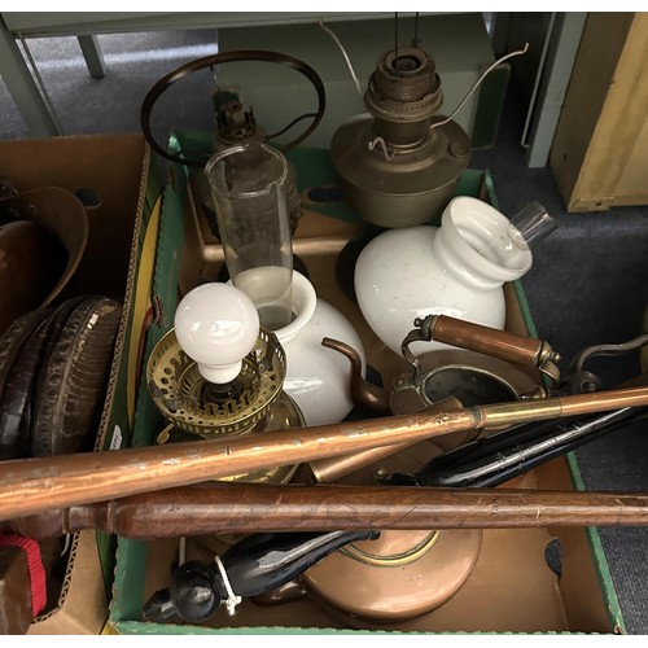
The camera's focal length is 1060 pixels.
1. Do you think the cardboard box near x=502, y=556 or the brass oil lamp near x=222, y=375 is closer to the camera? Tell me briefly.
Closer: the brass oil lamp
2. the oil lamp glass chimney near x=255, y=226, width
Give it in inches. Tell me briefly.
Best guess: 2.6 inches.
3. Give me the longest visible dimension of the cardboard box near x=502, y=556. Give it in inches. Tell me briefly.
around 20.4 inches
